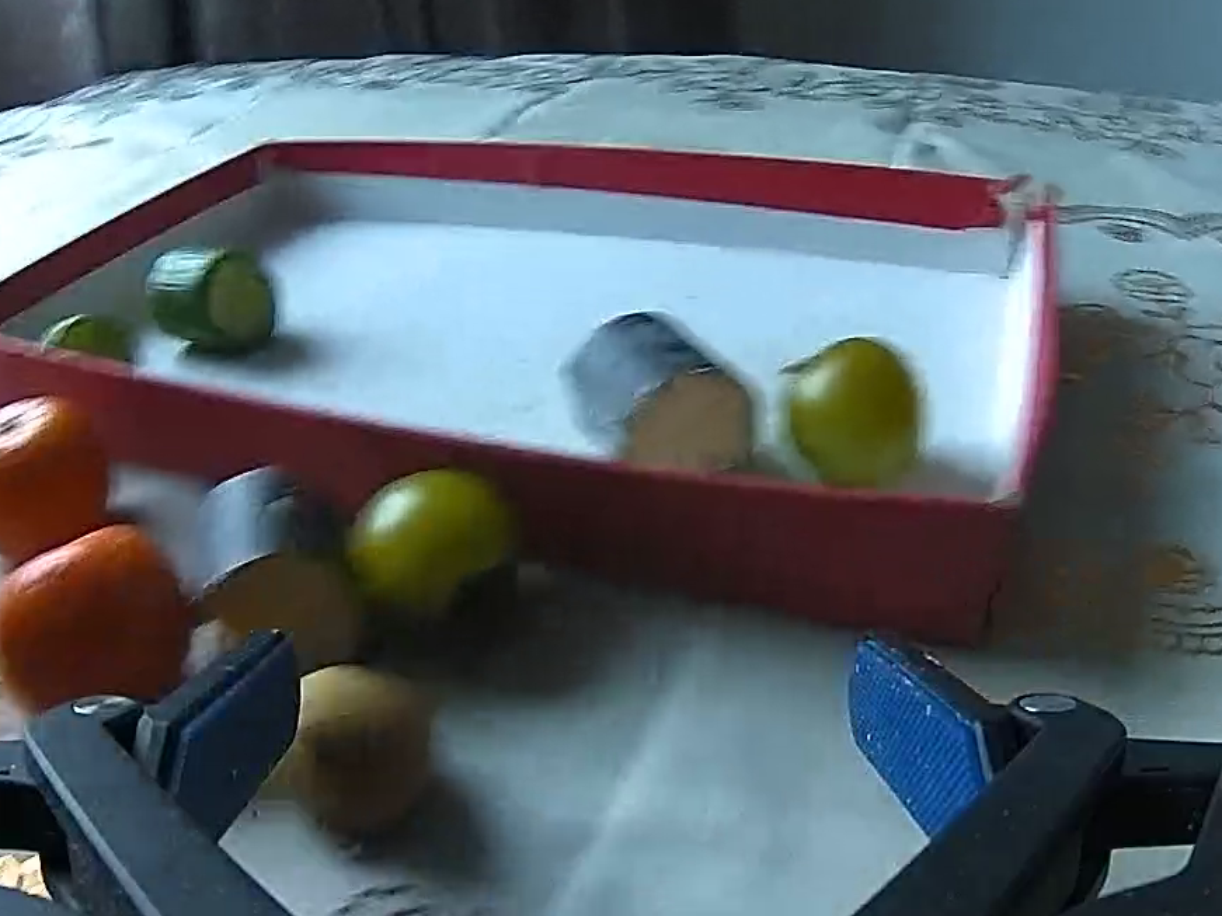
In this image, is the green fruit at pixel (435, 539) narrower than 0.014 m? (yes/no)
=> No
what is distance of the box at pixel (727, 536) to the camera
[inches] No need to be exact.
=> Approximately 8 in
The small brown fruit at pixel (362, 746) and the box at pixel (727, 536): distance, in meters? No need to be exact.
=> Approximately 0.08 m
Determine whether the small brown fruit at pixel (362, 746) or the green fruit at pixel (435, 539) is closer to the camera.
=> The small brown fruit
